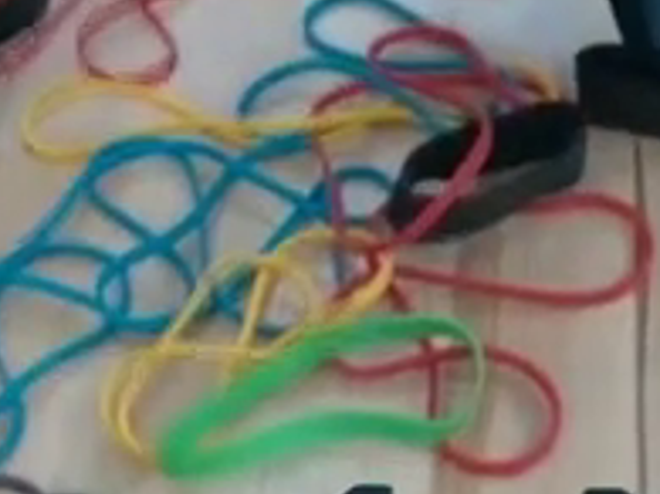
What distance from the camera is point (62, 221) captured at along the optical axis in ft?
0.954

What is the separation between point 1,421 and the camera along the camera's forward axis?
25.0 cm

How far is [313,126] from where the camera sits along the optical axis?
30.3 cm

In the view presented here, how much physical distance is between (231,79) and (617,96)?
0.109 m

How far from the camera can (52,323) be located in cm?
26.8

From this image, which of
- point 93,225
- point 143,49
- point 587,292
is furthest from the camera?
point 143,49

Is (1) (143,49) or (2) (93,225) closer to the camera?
(2) (93,225)

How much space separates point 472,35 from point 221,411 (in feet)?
0.487

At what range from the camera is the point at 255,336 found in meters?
0.261

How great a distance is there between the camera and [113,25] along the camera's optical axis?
34.5 centimetres

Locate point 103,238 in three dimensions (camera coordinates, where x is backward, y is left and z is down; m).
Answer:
(-0.286, 0.057, -0.002)

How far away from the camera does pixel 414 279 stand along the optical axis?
269 millimetres

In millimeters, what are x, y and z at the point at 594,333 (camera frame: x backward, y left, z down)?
(-256, -62, 20)

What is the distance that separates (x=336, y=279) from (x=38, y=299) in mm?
72

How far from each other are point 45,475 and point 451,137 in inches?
4.88

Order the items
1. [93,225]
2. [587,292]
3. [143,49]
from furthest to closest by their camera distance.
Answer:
1. [143,49]
2. [93,225]
3. [587,292]

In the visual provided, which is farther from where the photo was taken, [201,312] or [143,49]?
[143,49]

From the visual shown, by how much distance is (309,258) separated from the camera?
27.6 cm

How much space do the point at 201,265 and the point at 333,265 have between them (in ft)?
0.107

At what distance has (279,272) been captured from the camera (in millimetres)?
271

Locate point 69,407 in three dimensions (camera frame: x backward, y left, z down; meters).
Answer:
(-0.251, 0.058, 0.036)

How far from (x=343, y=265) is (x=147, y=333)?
0.163 ft
